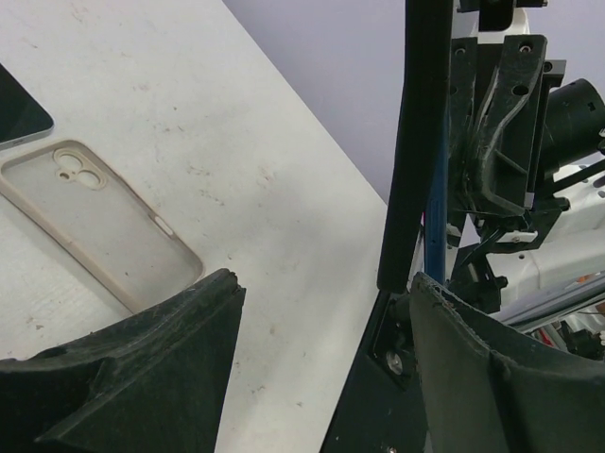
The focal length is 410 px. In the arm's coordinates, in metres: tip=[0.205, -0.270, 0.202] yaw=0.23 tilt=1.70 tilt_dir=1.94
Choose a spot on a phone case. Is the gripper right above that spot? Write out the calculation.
Phone case: at (59, 183)
Going straight down, the gripper lands at: (89, 432)
Offset right in the picture ≈ -0.099 m
Offset up in the picture ≈ 0.146 m
Picture right, in the arm's axes = (cos(yaw), sin(yaw)) = (cos(0.23), sin(0.23)) = (0.974, 0.228)
Picture up, in the arm's axes = (-sin(yaw), cos(yaw)) = (-0.228, 0.974)
Move = offset right × picture right + offset up × picture up = -0.099 × (0.974, 0.228) + 0.146 × (-0.228, 0.974) = (-0.130, 0.120) m
Target = tip + move = (0.205, -0.270) + (-0.130, 0.120) = (0.075, -0.150) m
Length of the move = √((-0.130)² + 0.120²) = 0.177 m
Lined up (within 0.02 m)? 0.177 ≥ 0.02, so no
